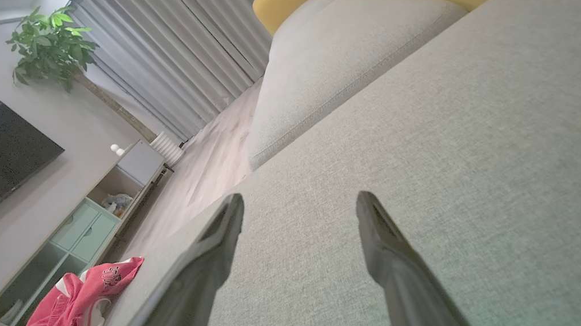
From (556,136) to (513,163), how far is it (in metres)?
0.028

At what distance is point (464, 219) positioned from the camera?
6.40 inches

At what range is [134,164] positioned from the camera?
2737 millimetres

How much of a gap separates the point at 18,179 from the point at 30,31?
1.560 meters

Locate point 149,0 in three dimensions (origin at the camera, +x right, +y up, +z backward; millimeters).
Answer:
(-1612, 1864, -3303)

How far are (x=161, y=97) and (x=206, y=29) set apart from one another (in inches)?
42.55

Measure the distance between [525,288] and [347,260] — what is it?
10.1cm

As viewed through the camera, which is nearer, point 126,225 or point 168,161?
point 126,225

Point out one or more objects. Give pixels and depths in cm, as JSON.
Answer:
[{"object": "garment", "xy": [72, 310], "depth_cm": 40.4}, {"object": "plant", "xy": [50, 43], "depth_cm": 265.4}, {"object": "cabinet", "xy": [67, 247], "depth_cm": 186.9}]

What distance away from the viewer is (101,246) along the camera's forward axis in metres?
2.061

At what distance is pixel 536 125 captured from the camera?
6.83 inches

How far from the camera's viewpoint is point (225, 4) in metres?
3.327

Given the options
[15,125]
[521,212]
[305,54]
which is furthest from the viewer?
[15,125]

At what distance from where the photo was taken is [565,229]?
0.127 metres

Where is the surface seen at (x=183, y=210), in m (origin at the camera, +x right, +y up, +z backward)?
(-0.728, -0.330, -1.918)

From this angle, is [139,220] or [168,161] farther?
[168,161]

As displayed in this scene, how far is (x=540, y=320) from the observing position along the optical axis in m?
0.113

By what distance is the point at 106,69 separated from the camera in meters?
3.665
